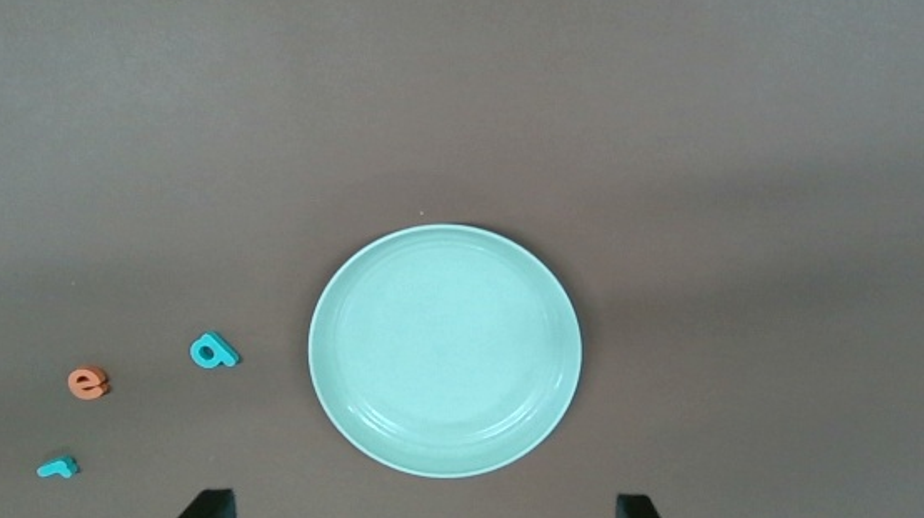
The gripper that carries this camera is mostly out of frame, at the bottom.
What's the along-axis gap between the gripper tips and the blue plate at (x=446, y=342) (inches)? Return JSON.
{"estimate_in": 12.8}
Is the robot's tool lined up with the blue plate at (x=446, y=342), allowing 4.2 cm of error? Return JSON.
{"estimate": true}
